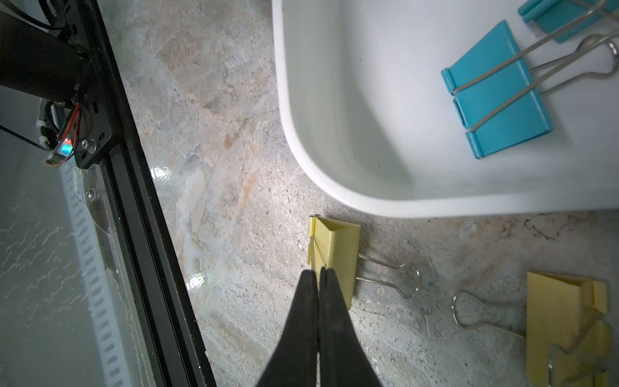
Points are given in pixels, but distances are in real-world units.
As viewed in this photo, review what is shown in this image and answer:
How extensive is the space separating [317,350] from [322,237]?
0.07 m

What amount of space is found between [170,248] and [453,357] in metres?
0.23

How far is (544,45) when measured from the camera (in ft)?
0.38

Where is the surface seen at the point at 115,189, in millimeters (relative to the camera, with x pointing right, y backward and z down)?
(-220, -239, -2)

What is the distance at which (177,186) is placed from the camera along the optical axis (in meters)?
0.21

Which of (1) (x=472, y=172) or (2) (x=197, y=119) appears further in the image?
(2) (x=197, y=119)

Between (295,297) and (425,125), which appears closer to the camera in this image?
(295,297)

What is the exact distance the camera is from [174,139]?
0.698 ft

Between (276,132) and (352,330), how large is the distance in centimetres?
14.4

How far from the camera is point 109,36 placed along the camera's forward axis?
0.27m

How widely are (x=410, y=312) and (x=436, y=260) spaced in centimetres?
3.3

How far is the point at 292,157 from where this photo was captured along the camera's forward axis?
0.17 metres

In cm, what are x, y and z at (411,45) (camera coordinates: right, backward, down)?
(6.4, -14.3, -8.9)

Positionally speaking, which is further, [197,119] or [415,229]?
[197,119]

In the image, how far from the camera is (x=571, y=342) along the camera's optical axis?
0.09 m

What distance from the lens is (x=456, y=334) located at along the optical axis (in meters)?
0.12

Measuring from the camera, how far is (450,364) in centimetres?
11.9

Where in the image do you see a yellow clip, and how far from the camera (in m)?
[334,247], 0.121 m
